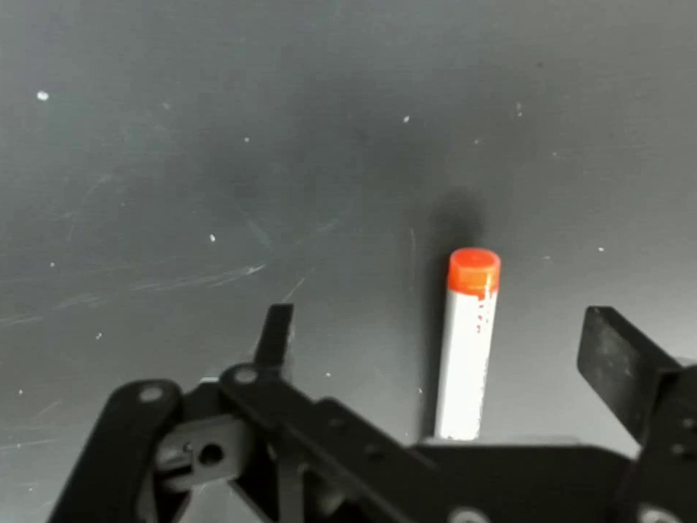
> Find the marker and give the pixel.
column 470, row 349
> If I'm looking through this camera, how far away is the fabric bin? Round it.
not in the image
